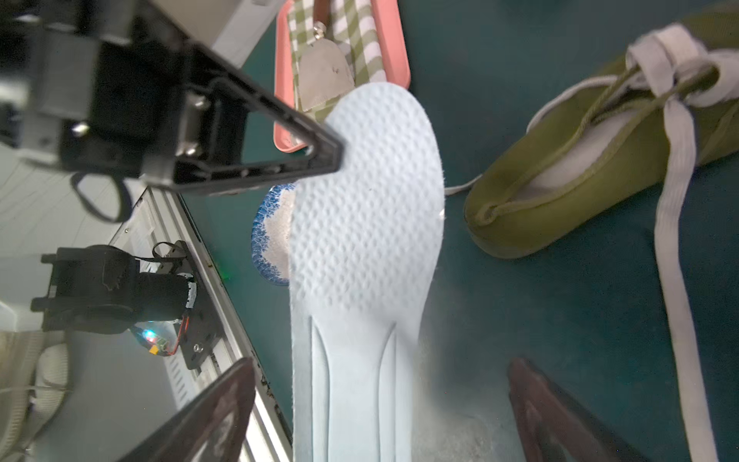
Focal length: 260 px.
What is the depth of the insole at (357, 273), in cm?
14.1
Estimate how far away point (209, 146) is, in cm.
12.3
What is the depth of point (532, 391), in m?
0.084
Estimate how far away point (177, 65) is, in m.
0.107
